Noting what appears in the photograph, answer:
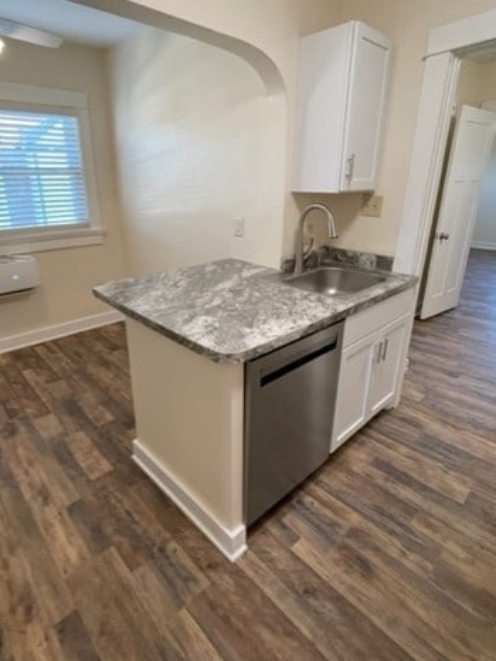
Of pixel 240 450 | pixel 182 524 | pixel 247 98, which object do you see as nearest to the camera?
pixel 240 450

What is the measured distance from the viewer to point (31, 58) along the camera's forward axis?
8.97ft

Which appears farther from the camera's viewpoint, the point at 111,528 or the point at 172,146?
the point at 172,146

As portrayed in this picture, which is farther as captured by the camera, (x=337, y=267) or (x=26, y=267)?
(x=26, y=267)

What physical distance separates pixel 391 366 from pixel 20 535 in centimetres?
213

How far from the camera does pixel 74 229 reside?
3395 mm

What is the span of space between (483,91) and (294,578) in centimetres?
504

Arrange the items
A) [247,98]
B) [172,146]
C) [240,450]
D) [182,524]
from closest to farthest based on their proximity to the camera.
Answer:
[240,450] → [182,524] → [247,98] → [172,146]

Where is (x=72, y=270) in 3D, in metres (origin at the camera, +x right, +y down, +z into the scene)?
(-1.77, -0.61, 3.48)

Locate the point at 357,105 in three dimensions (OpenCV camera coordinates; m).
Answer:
(0.57, -1.19, 1.88)

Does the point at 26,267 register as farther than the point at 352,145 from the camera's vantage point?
Yes

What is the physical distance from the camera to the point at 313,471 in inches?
77.2

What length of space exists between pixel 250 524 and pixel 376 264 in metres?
1.67

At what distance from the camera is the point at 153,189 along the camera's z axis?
307 cm

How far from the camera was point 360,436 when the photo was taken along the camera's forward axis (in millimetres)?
2291

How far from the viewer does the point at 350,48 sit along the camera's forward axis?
1740 millimetres

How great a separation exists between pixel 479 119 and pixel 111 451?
461cm

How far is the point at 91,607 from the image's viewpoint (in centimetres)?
135

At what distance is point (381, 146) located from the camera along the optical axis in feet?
7.12

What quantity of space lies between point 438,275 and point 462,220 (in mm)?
726

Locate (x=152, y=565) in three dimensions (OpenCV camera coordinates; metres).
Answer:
(-0.40, 0.95, 1.50)

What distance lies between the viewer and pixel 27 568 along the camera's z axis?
146 cm

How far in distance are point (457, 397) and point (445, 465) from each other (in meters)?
0.79
